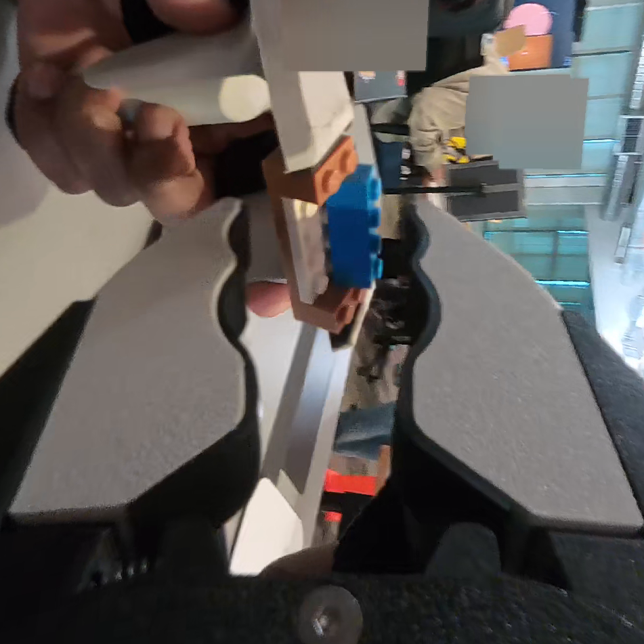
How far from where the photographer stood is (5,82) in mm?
214

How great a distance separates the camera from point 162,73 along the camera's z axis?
0.119 metres

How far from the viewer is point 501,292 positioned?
9.8 cm

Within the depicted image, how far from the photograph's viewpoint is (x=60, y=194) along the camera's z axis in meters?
0.249

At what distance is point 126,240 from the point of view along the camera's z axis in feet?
0.975

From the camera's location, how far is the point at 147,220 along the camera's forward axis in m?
0.312

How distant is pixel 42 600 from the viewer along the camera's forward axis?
0.196 feet

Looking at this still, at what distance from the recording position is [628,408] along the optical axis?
0.079m

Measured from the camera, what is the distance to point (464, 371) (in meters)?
0.083
